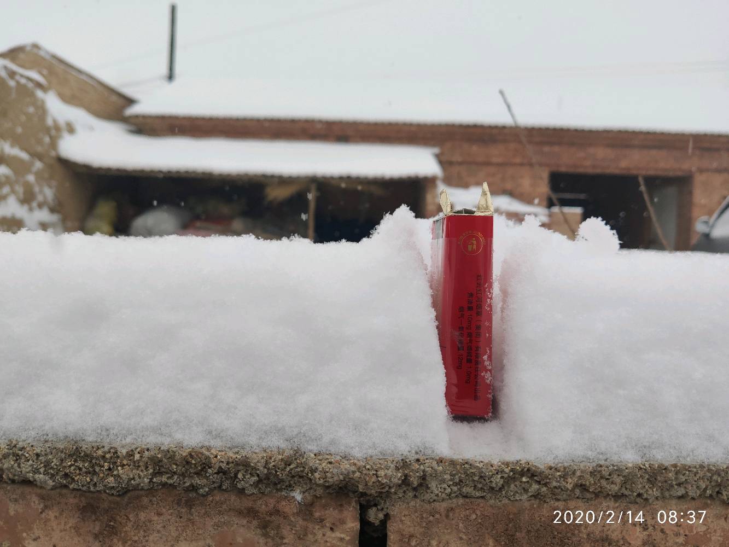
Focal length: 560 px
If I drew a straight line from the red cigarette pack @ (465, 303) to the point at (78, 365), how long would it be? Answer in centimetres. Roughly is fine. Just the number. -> 16
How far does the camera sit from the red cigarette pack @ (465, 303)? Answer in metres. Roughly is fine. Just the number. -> 0.23
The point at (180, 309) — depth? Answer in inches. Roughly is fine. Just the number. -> 9
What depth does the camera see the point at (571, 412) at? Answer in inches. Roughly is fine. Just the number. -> 9
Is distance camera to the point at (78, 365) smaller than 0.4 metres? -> yes
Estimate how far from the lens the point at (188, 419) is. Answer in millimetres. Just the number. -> 223
